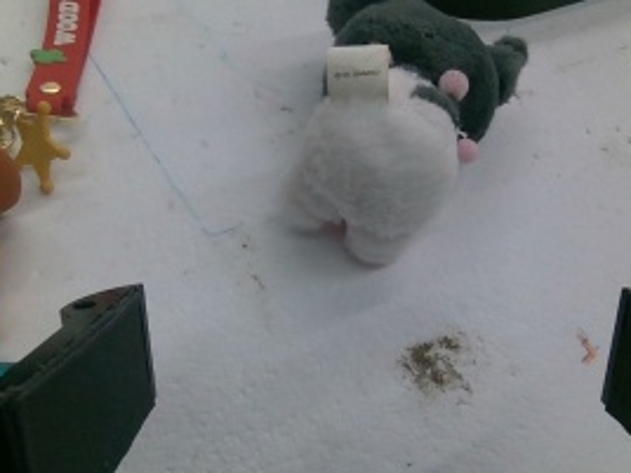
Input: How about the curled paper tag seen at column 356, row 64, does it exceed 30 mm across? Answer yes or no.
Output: No.
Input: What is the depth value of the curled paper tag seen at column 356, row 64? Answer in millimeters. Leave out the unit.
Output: 143
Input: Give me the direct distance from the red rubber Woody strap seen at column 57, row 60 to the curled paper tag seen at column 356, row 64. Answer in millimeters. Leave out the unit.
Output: 141
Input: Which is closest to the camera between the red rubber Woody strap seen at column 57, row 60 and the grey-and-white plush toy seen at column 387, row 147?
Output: grey-and-white plush toy
